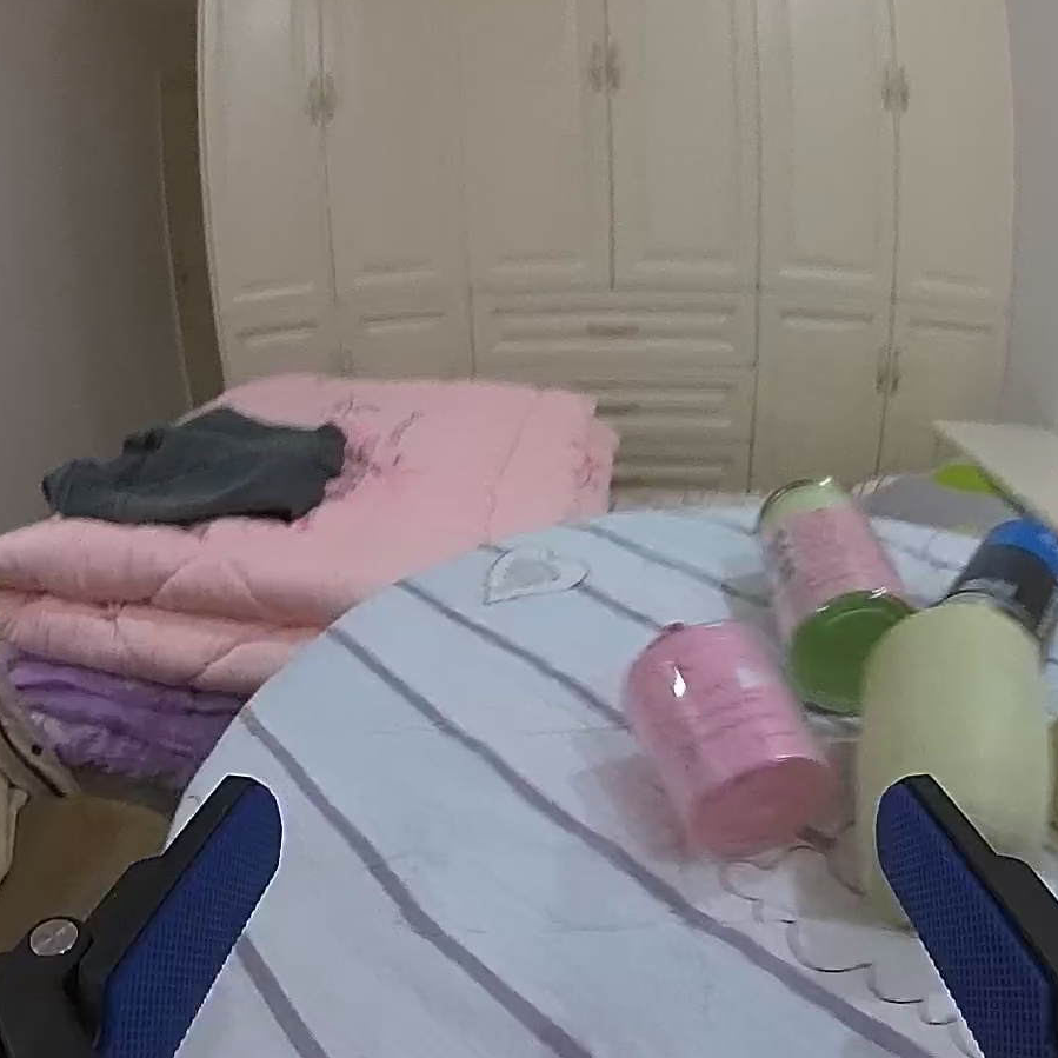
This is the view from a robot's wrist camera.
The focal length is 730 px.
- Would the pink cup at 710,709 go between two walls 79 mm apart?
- yes
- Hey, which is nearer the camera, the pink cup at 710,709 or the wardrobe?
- Going with the pink cup.
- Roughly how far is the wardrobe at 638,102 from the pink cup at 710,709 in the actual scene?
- Straight line: 1870 mm.
